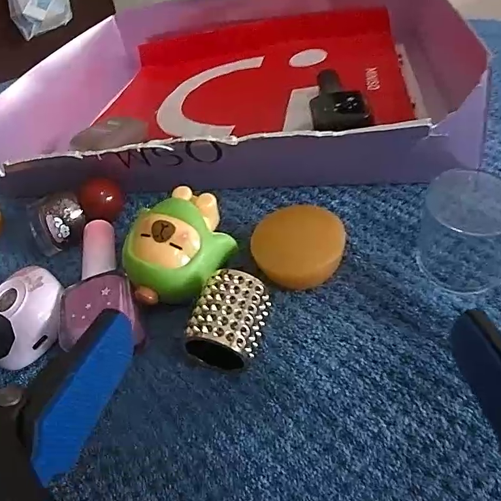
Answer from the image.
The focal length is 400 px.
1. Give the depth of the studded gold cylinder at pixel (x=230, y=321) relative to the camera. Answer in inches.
Roughly 5.0 inches
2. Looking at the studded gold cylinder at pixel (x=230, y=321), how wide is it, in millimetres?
Roughly 25 millimetres
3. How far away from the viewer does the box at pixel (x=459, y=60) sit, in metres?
Roughly 0.203 metres
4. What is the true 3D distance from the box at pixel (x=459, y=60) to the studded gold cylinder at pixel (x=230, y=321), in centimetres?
Roughly 18.2 centimetres
